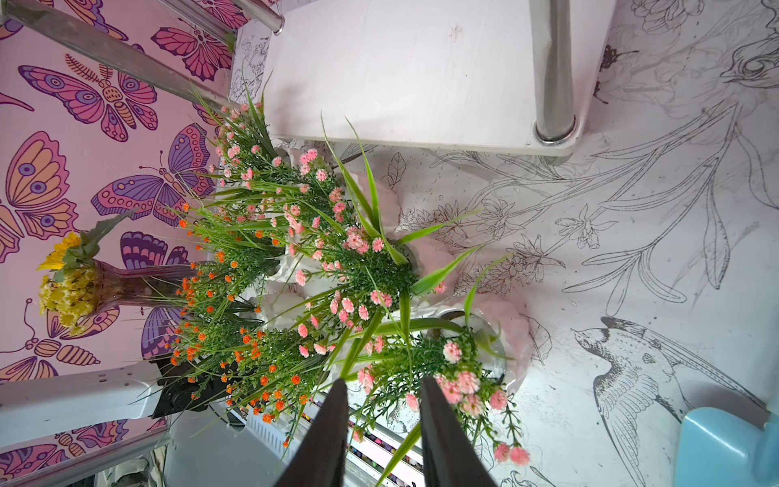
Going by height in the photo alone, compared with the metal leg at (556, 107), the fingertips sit lower.
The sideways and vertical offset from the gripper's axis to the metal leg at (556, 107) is 11.6 centimetres to the right and 7.9 centimetres up.
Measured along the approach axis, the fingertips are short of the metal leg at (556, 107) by 14.1 centimetres.
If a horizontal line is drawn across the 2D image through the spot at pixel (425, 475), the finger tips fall above it.
